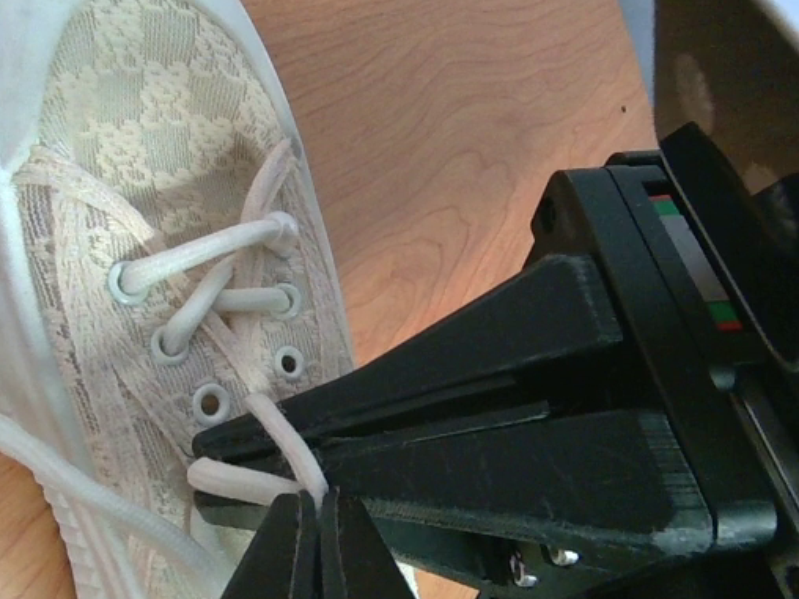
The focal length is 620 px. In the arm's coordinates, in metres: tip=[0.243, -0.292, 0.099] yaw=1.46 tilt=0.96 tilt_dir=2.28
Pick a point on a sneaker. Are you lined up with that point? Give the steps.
Sneaker: at (106, 191)
Spot straight below the gripper: (209, 516)
Offset right in the image ≈ -0.022 m
Offset up in the image ≈ 0.062 m
Image right, in the arm's axes = (cos(yaw), sin(yaw)) = (cos(1.46), sin(1.46)) = (0.111, 0.994)
Image up, in the arm's axes = (-sin(yaw), cos(yaw)) = (-0.994, 0.111)
Move = offset right × image right + offset up × image up = -0.022 × (0.111, 0.994) + 0.062 × (-0.994, 0.111) = (-0.064, -0.015) m
New position = tip + move = (0.243, -0.292) + (-0.064, -0.015) = (0.179, -0.307) m
Distance to move = √((-0.064)² + (-0.015)²) = 0.066 m
Lined up (within 0.02 m)? 0.066 ≥ 0.02, so no
